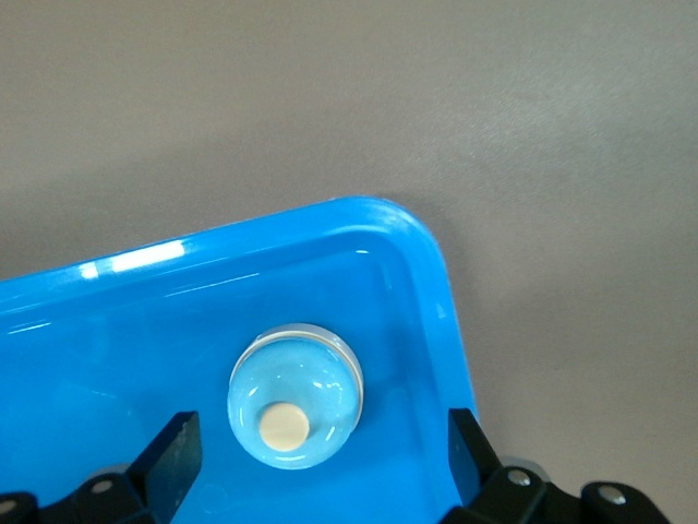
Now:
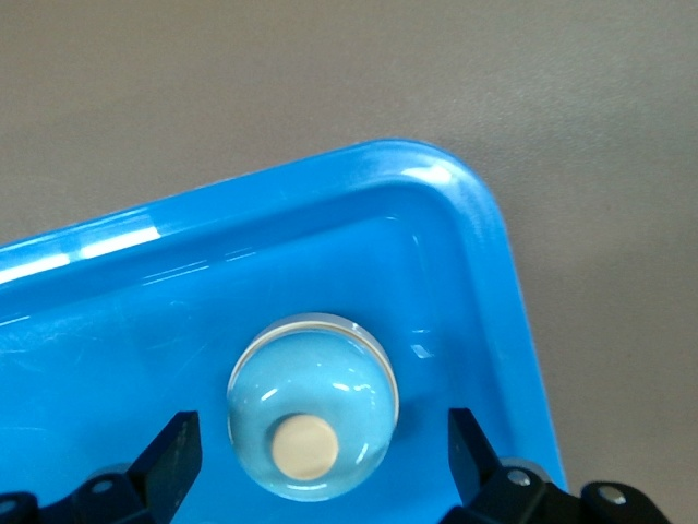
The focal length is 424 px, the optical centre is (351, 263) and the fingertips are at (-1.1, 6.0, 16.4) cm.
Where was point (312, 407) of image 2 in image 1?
[291, 398]
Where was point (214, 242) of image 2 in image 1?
[224, 267]
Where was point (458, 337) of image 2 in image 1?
[409, 347]
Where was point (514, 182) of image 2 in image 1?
[465, 225]
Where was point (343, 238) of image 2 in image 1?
[327, 265]
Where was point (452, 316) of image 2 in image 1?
[405, 330]
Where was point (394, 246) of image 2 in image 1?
[367, 272]
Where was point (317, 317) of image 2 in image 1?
[303, 327]
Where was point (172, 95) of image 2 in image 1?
[195, 148]
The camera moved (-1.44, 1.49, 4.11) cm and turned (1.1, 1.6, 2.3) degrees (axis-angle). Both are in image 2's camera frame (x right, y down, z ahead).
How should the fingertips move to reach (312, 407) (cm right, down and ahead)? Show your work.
In image 1: (291, 398)
Lens distortion: small
Corrected for the turn = (291, 398) rotated by (-1.1, -1.6, -2.3) degrees = (284, 410)
Shift in x = 284 - 312 = -28 px
Pixels from centre = 284 - 351 = -67 px
Depth = (focal length * move right - pixels from centre * move ahead) / shift = (424 * (-1.44) - (-67) * 4.11) / (-28) = (-610.56 - (-275.37)) / (-28) = -335.19 / (-28) = 12.0 cm
Right of the camera = (x - centre x) * depth / focal length = (312 - 351) * 12.0 / 424 = -1.1 cm
Down from the camera = (y - centre y) * depth / focal length = (407 - 263) * 12.0 / 424 = 4.1 cm
Offset = (right, down, depth) - fingertips = (-1.1, 4.1, 12.0) - (-1.1, 6.0, 16.4) = (0.0, -1.9, -4.4) cm
Would closing now pinch that exact spot? no
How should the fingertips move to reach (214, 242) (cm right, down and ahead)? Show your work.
In image 1: (224, 267)
Lens distortion: small
Corrected for the turn = (224, 267) rotated by (-1.1, -1.6, -2.3) degrees = (211, 281)
Shift in y = 281 - 242 = 39 px
Pixels from centre = 281 - 263 = 18 px
Depth = (focal length * move down - pixels from centre * move ahead) / shift = (424 * 1.49 - 18 * 4.11) / 39 = (631.76 - 73.98) / 39 = 557.78 / 39 = 14.3 cm
Right of the camera = (x - centre x) * depth / focal length = (214 - 351) * 14.3 / 424 = -4.6 cm
Down from the camera = (y - centre y) * depth / focal length = (242 - 263) * 14.3 / 424 = -0.7 cm
Offset = (right, down, depth) - fingertips = (-4.6, -0.7, 14.3) - (-1.1, 6.0, 16.4) = (-3.5, -6.7, -2.1) cm
Would closing now pinch that exact spot? no
